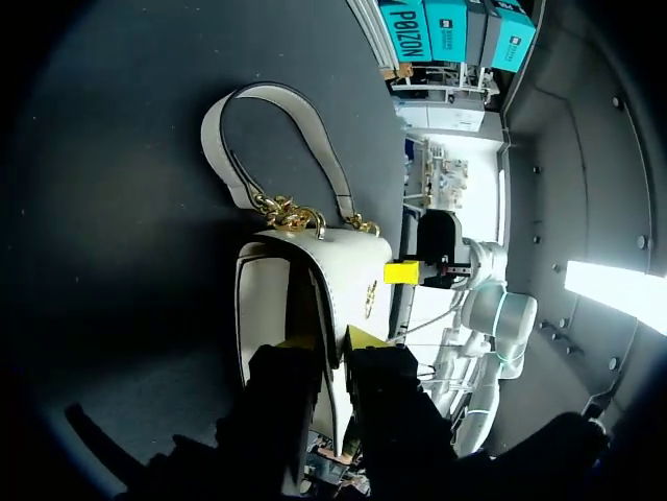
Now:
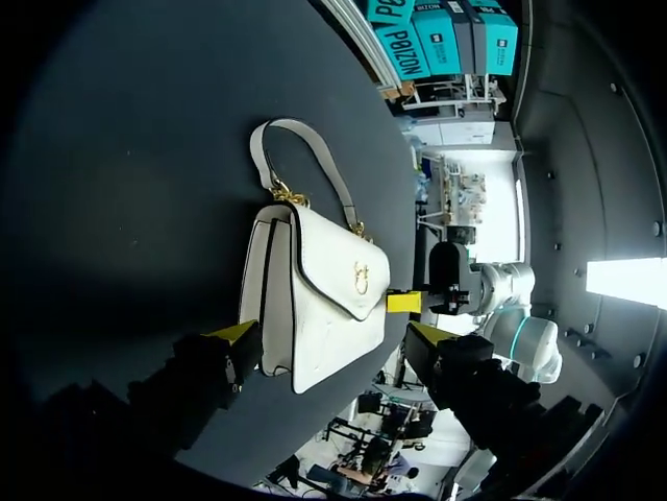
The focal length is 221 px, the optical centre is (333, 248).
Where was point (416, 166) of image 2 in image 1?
[399, 147]
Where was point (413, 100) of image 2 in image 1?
[403, 81]
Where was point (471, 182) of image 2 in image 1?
[454, 167]
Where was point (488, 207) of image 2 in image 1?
[468, 193]
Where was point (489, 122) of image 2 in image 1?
[478, 111]
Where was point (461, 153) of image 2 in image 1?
[446, 138]
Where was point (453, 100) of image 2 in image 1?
[445, 86]
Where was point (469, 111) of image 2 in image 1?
[460, 98]
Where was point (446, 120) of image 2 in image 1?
[435, 104]
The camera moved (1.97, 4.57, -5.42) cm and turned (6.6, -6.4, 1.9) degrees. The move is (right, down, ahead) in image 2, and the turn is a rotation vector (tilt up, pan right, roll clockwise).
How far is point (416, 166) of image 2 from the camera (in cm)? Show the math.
Same point in image 1: (399, 147)
Lens distortion: too large to triangulate
Estimated depth ≈ 395.6 cm
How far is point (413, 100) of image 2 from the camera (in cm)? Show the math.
Same point in image 1: (403, 81)
Lens distortion: too large to triangulate
Estimated depth ≈ 297.8 cm
